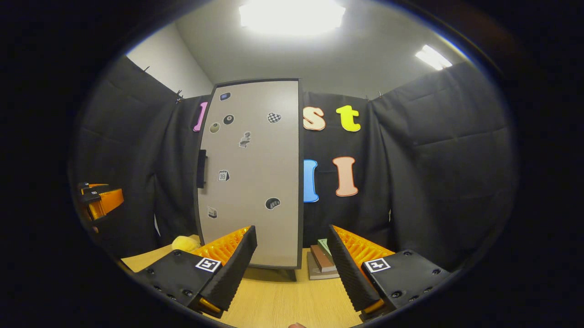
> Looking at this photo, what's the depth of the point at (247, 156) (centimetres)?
45.4
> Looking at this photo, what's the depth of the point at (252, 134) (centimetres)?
46.2
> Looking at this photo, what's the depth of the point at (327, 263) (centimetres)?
48.9
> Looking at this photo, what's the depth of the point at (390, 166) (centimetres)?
76.7
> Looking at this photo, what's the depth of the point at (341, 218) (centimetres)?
99.5
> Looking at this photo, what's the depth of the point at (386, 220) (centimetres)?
73.9
